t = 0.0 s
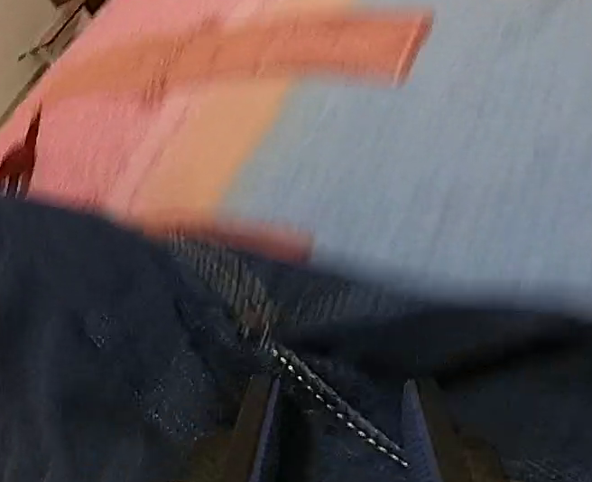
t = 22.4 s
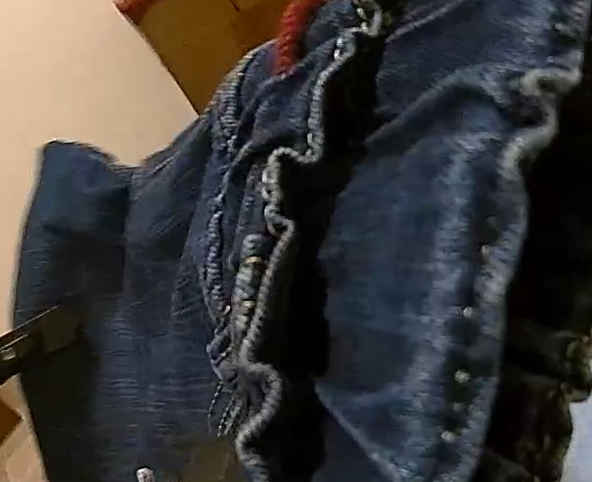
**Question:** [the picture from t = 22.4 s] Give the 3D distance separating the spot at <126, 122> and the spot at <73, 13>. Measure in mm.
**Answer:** 453

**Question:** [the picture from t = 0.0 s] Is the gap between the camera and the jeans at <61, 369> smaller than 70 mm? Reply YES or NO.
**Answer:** NO

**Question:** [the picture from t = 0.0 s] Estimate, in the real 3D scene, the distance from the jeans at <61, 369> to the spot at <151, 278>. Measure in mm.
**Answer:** 42

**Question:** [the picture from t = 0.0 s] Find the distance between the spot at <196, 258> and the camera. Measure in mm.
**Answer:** 160

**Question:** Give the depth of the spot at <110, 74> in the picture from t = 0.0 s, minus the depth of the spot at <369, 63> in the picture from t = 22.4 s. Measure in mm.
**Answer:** 230

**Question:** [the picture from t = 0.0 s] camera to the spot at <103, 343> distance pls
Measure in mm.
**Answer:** 159

